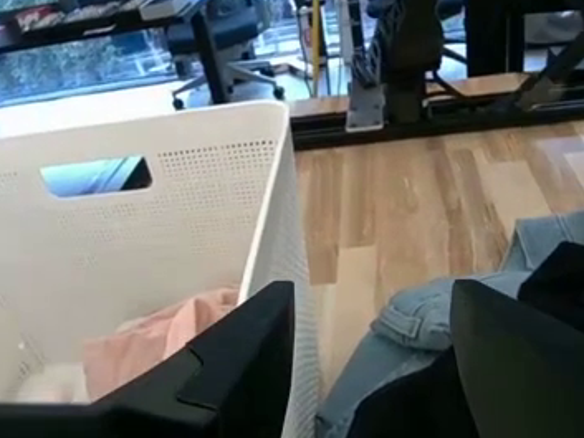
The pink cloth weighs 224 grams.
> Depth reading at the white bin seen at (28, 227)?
About 406 mm.
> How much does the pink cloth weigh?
The pink cloth weighs 224 grams.
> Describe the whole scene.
A tall white container with small holes and a cut-out handle stands on the left, with pink cloth inside it. Blue denim clothing lies on the wood-look floor to the right, partly hidden by the dark gripper fingers at the bottom. A wheeled office chair and large windows are visible in the background.
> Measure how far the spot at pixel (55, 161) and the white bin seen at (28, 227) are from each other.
approx 66 mm
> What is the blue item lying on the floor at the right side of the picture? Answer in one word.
Jeans
